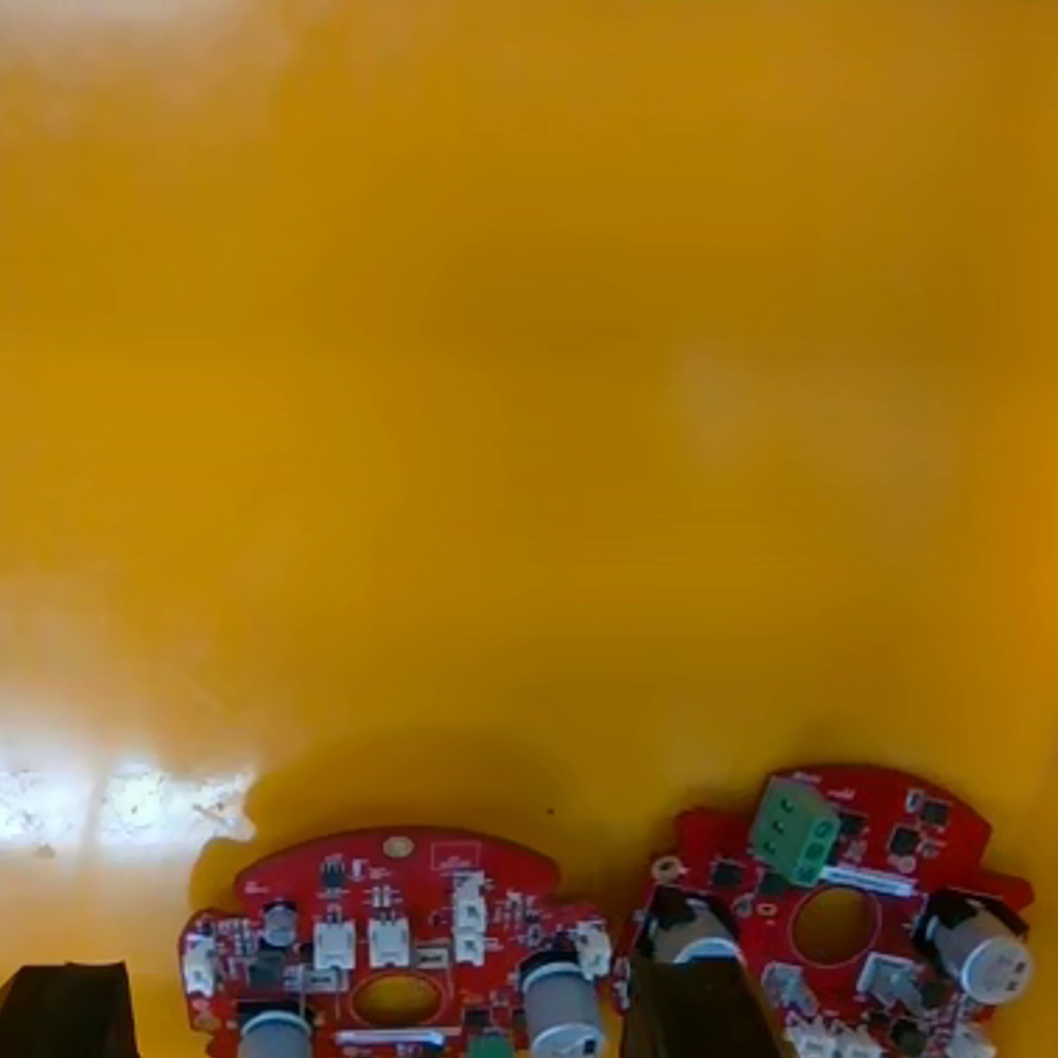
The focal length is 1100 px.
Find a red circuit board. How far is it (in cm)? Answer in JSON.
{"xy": [891, 843], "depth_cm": 23.3}
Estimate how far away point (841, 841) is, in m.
0.232
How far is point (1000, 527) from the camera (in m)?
0.212
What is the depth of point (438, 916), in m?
0.224
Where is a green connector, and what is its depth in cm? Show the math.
Position in the image: (790, 829)
Edges: (780, 874), (810, 784)
Apparent span = √((810 - 780)² + (874 - 784)²) = 95 px
True span ≈ 1.9 cm
Distance from the camera = focal length · true span / apparent span = 1100 · 1.9 / 95 = 22.0 cm
